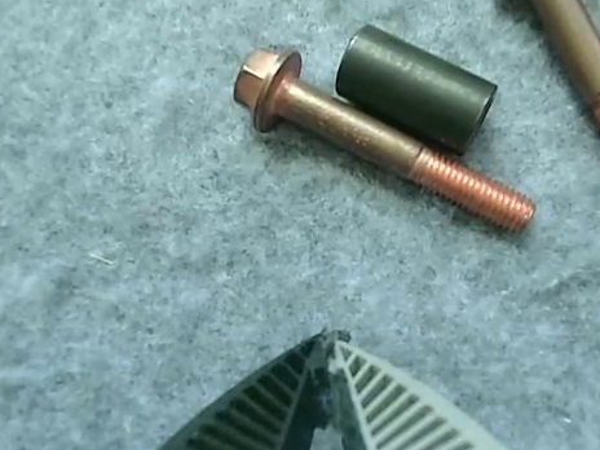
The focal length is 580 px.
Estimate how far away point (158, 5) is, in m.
0.153
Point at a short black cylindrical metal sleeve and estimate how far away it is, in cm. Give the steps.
Position in the image: (414, 70)
Opposite edges: (343, 56), (481, 123)
Size in pixels = √((481 - 343)² + (123 - 56)²) = 153 px
Actual size ≈ 3.5 cm
Depth = focal length × actual size / size in pixels = 580 × 3.5 / 153 = 13.3 cm
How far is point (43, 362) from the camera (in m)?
0.143
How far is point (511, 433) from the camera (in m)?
0.135
